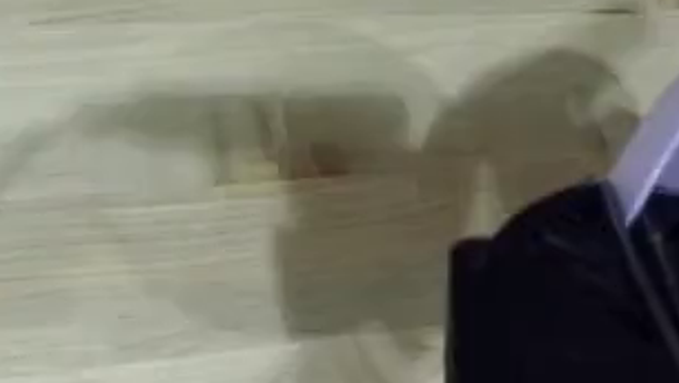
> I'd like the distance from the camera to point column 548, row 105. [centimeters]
The depth is 49 centimetres.
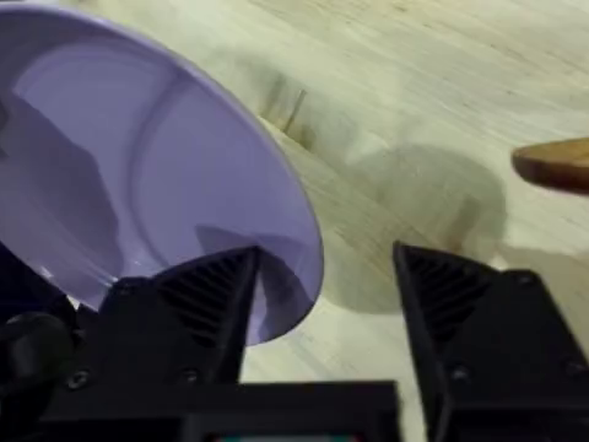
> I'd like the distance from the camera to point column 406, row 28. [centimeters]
The depth is 37 centimetres.
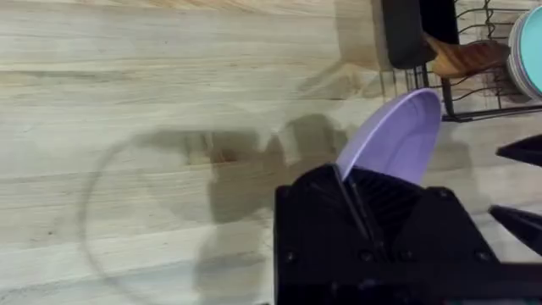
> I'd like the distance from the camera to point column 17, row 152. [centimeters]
The depth is 40 centimetres.
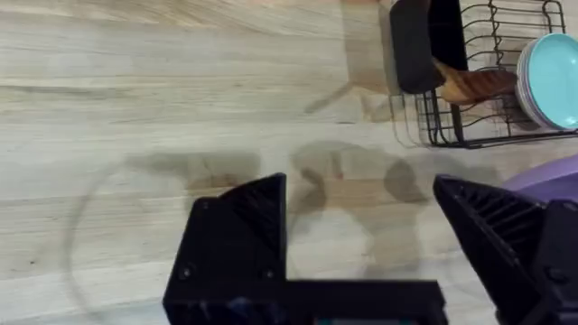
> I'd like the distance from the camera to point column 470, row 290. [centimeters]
The depth is 58 centimetres.
